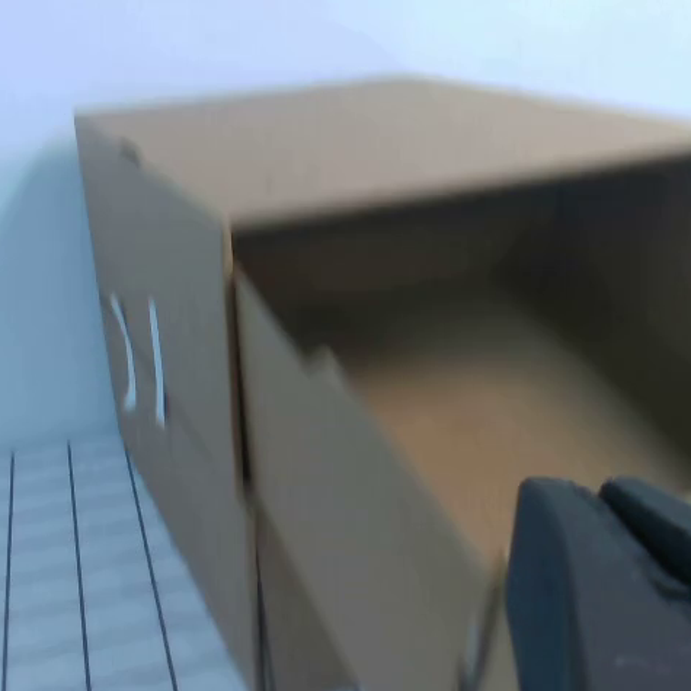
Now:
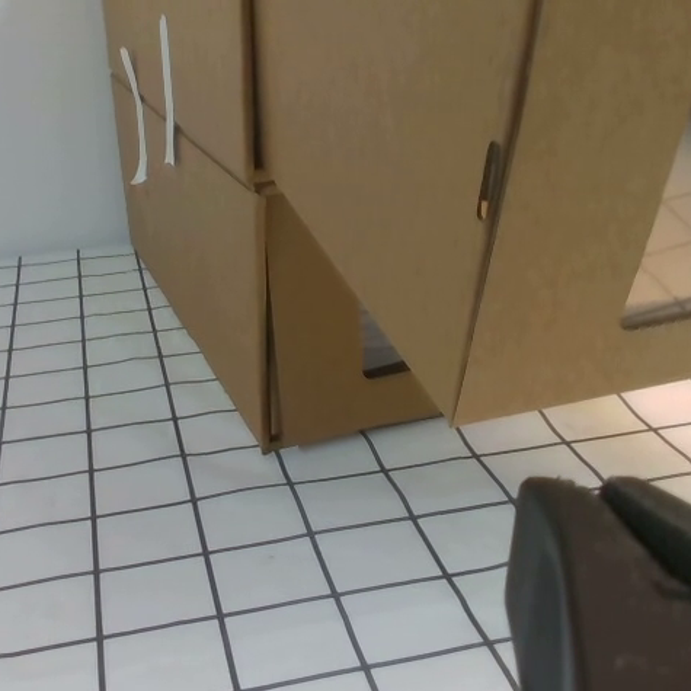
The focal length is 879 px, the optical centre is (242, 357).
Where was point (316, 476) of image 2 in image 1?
out of view
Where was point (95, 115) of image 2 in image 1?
[83, 323]
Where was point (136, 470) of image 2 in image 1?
out of view
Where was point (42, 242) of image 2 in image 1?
[34, 438]
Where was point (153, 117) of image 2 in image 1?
[142, 366]
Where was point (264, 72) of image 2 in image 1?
[250, 416]
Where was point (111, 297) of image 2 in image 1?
[103, 507]
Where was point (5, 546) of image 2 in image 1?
out of view
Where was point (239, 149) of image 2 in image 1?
[228, 464]
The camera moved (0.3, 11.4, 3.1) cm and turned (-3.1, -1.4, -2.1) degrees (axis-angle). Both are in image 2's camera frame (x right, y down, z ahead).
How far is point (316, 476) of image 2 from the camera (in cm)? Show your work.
Match in image 1: out of view, so can't triangulate
Depth ~ 42.3 cm
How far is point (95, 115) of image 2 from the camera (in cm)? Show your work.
Match in image 1: (83, 323)
Lens distortion: small
Without the rotation = (83, 323) rotated by (3.1, 1.4, 2.1) degrees = (107, 270)
Disparity in y = 270 - 115 = 155 px
Pixels from centre = 270 - 357 = -87 px
Depth = (focal length * move down - pixels from centre * move ahead) / disparity = (879 * 11.4 - (-87) * 3.1) / 155 = (10020.6 - (-269.7)) / 155 = 10290.3 / 155 = 66.4 cm
